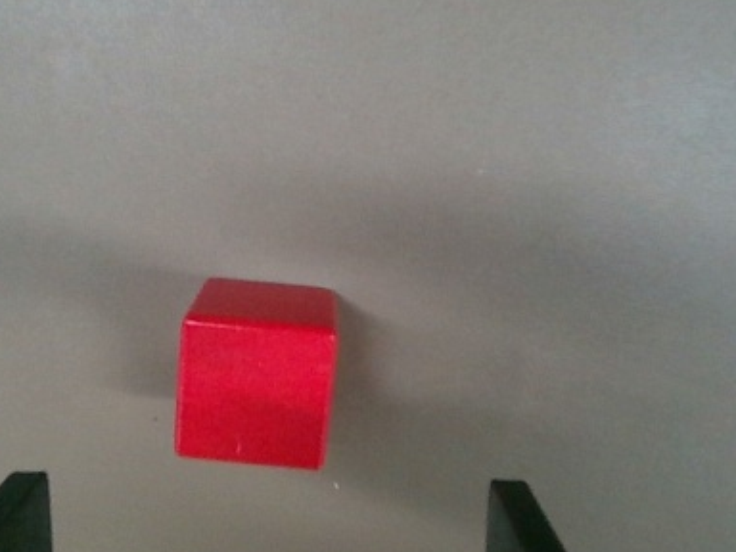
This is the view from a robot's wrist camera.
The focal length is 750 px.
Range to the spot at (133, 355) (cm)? 27.7 cm.
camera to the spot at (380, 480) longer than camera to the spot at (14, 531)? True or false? True.
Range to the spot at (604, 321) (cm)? 28.4 cm.
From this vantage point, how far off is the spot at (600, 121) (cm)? 26.5 cm.
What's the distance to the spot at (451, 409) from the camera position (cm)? 29.0 cm.
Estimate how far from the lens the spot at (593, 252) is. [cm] 27.7 cm.
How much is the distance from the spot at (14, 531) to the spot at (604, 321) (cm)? 21.7 cm.
